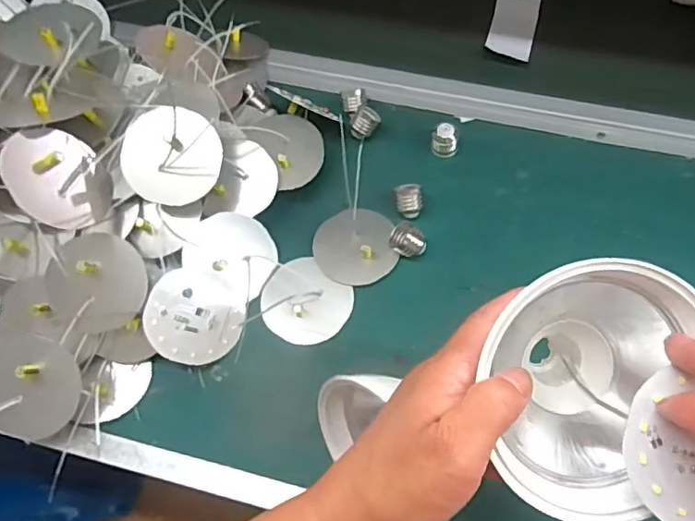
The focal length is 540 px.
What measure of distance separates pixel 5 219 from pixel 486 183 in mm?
392

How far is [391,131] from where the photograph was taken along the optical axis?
53.2 centimetres

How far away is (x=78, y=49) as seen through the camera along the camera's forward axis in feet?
1.59

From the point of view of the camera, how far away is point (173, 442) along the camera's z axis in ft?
1.43

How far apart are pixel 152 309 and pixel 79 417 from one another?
0.09 m

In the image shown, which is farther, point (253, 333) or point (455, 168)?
point (455, 168)

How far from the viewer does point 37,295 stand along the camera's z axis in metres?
0.45

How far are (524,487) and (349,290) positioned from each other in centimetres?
25.8

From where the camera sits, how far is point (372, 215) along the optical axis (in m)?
0.49

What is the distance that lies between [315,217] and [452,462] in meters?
0.33

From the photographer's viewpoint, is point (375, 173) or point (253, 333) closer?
point (253, 333)

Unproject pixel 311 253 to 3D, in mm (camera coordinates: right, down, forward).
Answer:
(-28, -6, 486)

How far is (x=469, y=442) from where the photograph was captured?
0.653 ft

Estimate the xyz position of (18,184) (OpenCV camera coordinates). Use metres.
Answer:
(-0.219, -0.052, 0.399)

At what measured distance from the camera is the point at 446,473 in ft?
0.65

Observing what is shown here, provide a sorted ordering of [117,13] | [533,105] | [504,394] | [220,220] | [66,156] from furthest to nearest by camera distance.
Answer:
[117,13], [533,105], [220,220], [66,156], [504,394]

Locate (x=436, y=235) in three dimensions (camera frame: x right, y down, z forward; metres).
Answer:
(0.082, -0.023, 0.479)

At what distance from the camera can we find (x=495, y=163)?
506mm

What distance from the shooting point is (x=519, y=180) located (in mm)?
494

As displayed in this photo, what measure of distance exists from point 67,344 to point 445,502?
0.34 m

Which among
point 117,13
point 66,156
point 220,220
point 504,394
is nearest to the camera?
point 504,394

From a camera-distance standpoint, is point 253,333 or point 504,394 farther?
point 253,333

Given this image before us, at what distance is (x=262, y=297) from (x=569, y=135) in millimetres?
330
